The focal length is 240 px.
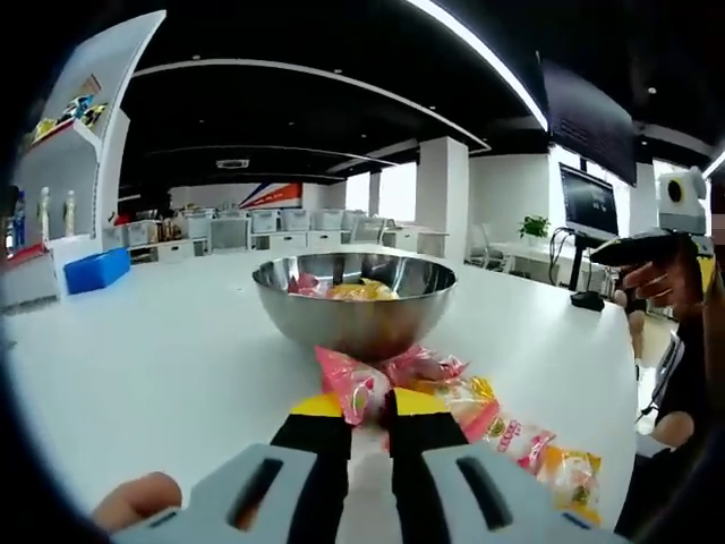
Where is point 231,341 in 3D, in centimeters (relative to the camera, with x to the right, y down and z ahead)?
(-16.6, 7.8, 24.2)

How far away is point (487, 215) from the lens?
4.435m

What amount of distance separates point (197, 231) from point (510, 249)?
9.449 ft

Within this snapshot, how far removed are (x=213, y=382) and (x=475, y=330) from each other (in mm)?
315

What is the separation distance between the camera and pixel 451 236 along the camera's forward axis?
4.136 meters

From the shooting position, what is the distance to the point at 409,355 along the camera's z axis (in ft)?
0.715

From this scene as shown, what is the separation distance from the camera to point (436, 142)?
12.828ft

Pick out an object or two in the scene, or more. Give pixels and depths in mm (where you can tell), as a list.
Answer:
- monitor (590,203)
- steel bowl (352,307): 145 mm
- pink marshmallow packet (352,383): 90 mm

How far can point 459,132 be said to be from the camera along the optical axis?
3.605 meters

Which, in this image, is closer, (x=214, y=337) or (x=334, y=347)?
(x=334, y=347)

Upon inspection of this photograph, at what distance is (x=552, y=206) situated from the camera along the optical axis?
330.0 cm

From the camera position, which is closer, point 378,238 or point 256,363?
point 256,363

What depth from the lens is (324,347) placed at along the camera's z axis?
17.0cm

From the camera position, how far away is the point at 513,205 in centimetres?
394.1

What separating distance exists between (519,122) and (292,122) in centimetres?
390.5

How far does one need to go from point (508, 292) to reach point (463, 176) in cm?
434.0

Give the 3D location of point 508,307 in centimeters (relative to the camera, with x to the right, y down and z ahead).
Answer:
(24.9, 5.8, 38.2)

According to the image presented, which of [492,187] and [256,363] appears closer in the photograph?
[256,363]
